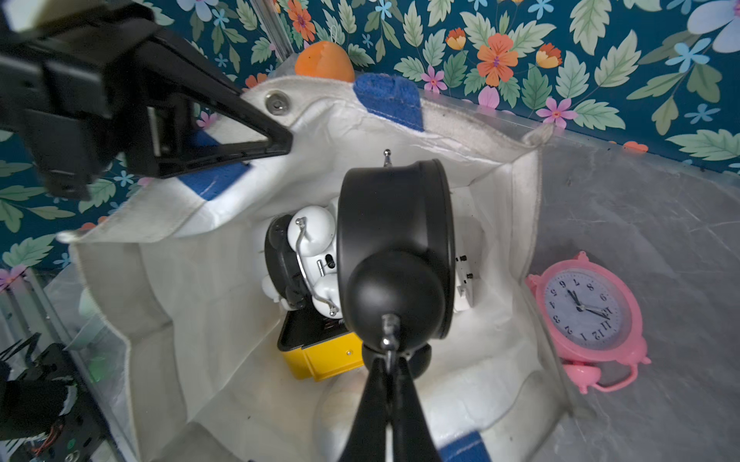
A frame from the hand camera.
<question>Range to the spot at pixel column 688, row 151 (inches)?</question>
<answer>Looking through the camera, the spot at pixel column 688, row 151 is about 14.6 in away.</answer>
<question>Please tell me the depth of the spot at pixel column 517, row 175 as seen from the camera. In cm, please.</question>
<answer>The range from the camera to the spot at pixel column 517, row 175 is 16.9 cm.</answer>
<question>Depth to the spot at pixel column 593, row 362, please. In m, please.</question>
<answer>The camera is separated from the spot at pixel column 593, row 362 by 0.293 m.</answer>
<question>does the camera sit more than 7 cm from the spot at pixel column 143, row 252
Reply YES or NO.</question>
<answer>YES</answer>
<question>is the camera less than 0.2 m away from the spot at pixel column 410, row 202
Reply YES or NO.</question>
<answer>YES</answer>
